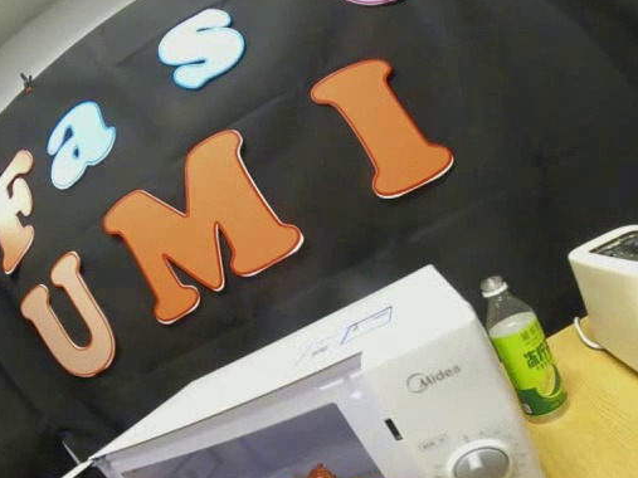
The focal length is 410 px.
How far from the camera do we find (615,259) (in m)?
0.367

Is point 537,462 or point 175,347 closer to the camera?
point 537,462

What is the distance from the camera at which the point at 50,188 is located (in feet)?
2.704

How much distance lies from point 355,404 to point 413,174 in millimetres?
526

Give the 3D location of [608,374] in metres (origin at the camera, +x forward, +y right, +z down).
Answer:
(0.408, 0.393, 0.184)

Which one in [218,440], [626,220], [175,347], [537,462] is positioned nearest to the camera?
[537,462]

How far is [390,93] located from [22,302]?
1039mm

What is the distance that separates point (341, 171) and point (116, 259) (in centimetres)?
50.9

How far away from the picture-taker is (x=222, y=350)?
0.743 meters

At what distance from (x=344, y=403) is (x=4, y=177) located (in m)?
1.144

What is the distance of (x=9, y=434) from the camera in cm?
69.6

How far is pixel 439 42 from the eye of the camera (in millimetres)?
679

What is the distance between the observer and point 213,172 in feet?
2.445

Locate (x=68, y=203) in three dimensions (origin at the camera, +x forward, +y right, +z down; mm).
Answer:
(812, -582, -122)

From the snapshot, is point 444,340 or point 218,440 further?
point 218,440

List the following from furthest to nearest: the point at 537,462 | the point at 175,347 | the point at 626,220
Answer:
the point at 175,347 > the point at 626,220 > the point at 537,462

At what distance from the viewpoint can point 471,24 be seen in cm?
66.8

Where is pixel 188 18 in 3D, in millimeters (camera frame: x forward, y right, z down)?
(774, -297, -606)

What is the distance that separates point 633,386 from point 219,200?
747mm

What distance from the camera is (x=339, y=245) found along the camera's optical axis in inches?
27.76

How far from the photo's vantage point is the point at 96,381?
0.801 meters

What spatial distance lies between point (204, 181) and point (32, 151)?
1.849 feet

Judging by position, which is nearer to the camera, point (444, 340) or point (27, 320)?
point (444, 340)
